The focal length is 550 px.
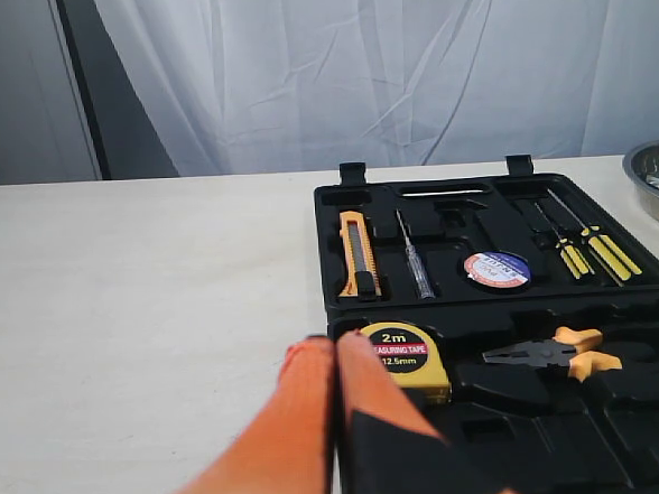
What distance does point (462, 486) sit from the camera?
0.222ft

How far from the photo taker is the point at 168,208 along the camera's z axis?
0.638 meters

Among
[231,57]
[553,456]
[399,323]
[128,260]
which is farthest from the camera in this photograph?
[231,57]

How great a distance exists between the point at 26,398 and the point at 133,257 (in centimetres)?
18.8

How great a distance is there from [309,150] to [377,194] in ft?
0.746

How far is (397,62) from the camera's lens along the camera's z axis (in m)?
0.741

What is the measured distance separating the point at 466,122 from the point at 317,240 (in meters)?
0.377

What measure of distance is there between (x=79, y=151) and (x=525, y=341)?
2.253 feet

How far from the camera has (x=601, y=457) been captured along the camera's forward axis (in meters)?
0.334

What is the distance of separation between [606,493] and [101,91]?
78.0 centimetres

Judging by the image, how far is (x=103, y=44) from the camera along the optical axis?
2.513ft

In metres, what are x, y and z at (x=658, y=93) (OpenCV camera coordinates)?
(0.468, -0.219, 0.787)

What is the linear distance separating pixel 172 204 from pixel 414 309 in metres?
0.352

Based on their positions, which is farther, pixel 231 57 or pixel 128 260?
pixel 231 57

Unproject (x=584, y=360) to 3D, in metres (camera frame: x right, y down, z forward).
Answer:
(0.176, 0.078, 0.387)

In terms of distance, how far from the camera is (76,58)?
0.757m

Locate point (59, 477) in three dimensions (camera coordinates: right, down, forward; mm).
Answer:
(-161, 138, 337)

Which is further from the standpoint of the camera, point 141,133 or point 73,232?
point 141,133

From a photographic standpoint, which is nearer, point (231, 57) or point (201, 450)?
point (201, 450)

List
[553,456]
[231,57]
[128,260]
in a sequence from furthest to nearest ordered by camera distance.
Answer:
[231,57] → [128,260] → [553,456]

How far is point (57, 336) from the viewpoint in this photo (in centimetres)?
44.5

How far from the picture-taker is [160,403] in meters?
0.387

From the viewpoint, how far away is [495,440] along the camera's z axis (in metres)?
0.338
